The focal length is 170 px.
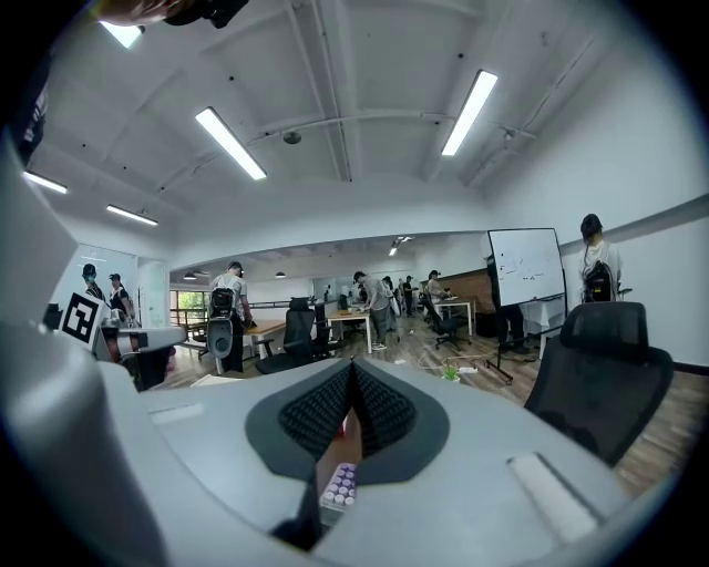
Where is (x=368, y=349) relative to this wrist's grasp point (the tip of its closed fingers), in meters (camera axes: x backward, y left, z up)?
(-3.078, -0.262, -1.354)

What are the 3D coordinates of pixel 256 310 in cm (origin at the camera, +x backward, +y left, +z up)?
(-289.9, 190.2, -60.4)

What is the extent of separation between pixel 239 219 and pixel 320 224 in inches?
76.60

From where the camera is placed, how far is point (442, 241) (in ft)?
16.486

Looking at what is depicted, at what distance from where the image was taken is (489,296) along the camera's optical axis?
10.553ft

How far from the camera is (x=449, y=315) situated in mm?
3891

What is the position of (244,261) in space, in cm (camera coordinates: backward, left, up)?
(-545.8, 409.2, 63.7)

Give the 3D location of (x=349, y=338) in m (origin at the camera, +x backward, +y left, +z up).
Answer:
(-4.057, 0.153, -1.490)

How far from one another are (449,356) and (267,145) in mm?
4427

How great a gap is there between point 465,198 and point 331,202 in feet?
8.955

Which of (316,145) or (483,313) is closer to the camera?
(316,145)

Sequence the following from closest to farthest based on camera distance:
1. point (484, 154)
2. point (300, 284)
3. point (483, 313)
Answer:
point (484, 154), point (483, 313), point (300, 284)

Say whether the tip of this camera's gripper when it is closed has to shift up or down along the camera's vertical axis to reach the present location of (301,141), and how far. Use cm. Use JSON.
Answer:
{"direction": "up", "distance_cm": 222.6}

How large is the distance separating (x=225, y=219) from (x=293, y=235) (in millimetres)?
1907

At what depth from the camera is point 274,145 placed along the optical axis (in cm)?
209.4

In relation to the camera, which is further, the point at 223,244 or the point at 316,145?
the point at 223,244

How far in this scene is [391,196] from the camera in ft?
9.816

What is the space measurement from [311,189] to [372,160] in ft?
4.373

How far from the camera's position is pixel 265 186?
3.162 m

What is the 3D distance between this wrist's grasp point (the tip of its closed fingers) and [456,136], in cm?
246.3

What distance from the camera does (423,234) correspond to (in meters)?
2.945

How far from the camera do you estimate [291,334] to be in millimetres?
1902

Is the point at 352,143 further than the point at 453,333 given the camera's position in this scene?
No

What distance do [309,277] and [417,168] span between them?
4385mm

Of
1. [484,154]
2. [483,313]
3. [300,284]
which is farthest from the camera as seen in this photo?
[300,284]

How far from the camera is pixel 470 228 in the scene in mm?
2808

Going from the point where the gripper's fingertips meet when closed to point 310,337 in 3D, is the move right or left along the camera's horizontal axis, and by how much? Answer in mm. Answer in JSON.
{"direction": "left", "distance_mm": 510}
